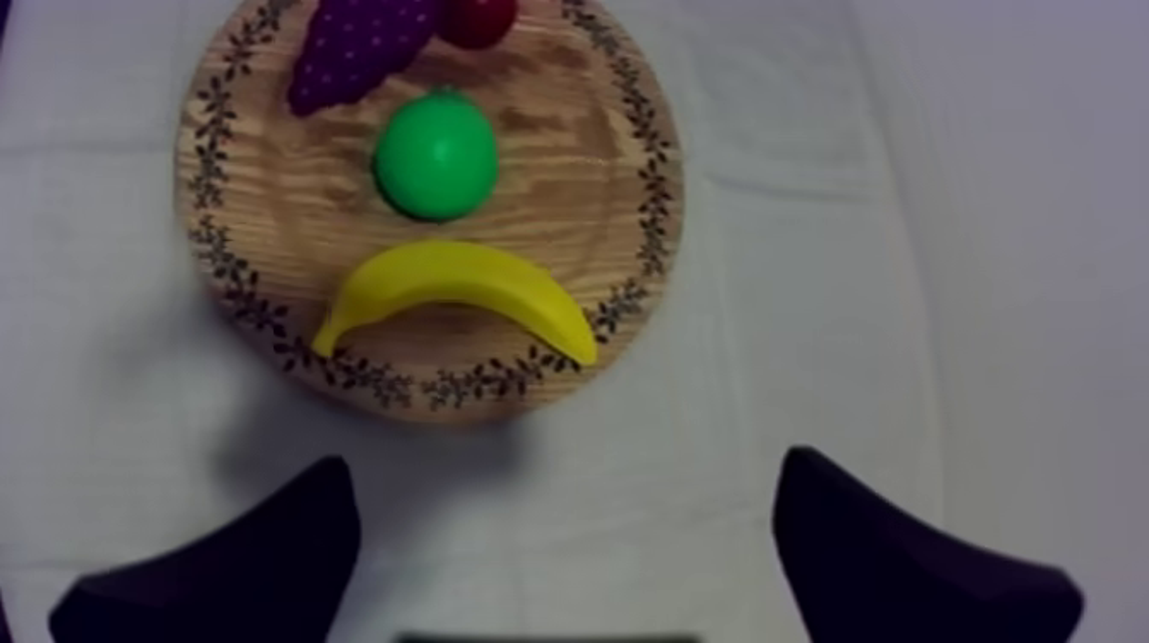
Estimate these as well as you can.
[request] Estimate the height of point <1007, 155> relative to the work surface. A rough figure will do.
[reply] 11 cm
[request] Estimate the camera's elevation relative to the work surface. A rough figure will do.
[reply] 35 cm
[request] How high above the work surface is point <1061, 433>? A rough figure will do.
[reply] 12 cm
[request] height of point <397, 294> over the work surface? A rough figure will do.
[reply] 3 cm
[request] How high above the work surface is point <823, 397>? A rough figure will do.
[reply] 0 cm
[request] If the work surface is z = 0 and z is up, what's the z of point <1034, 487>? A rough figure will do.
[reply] 9 cm
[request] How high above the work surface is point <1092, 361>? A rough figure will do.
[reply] 15 cm
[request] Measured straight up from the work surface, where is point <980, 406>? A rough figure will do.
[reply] 4 cm
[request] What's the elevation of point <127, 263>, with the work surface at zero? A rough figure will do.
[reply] 0 cm
